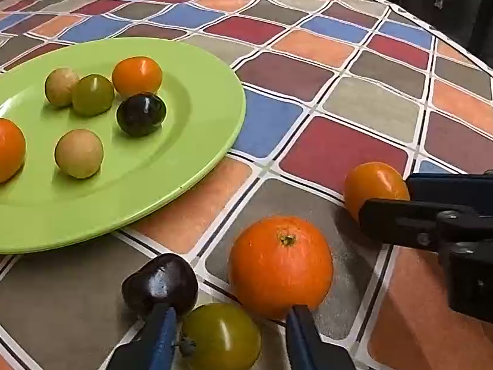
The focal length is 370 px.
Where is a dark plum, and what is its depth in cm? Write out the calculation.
Location: (159, 283)
Endpoints: (132, 313), (192, 270)
Apparent size = sqrt((192 - 132)**2 + (313 - 270)**2) = 74 px
Physical size ~ 2.8 cm
Distance = focal length * physical size / apparent size = 370 * 2.8 / 74 = 14.0 cm
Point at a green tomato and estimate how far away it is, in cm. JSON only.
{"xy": [220, 339], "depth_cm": 11.5}
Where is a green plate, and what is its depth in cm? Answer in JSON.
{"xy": [33, 210], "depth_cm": 16.0}
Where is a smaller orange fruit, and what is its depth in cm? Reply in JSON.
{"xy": [374, 187], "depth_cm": 15.8}
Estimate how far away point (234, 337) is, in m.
0.117
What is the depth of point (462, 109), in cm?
26.4
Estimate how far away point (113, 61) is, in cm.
26.3
